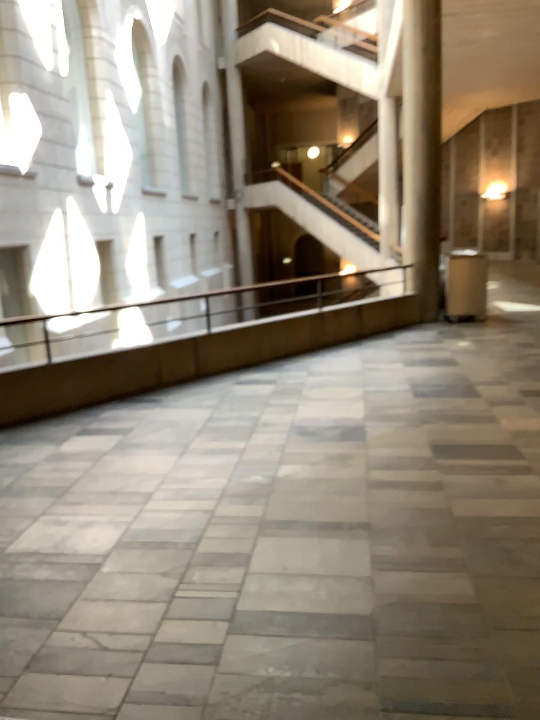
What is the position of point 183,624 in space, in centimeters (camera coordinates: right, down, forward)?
(-36, 115, 255)

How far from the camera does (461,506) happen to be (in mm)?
3430

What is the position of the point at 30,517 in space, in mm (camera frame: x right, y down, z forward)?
(-1400, 974, 3562)

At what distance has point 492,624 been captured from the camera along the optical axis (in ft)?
8.00

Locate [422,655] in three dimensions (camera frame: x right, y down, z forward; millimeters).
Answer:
(581, 1151, 2297)

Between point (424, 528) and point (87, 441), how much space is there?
2.79 meters

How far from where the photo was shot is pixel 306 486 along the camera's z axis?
150 inches

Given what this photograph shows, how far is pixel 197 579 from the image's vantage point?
2865mm

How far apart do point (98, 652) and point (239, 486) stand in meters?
1.58

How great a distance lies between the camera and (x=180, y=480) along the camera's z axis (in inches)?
157

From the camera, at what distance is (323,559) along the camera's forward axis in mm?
2973

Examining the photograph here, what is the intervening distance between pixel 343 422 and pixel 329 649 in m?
2.72

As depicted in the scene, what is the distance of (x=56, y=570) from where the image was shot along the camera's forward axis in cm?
299

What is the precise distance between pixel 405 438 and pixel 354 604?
2063mm

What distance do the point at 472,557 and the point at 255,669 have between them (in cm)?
124

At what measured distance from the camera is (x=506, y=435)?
14.8 feet

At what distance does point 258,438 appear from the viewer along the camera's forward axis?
4.70 m
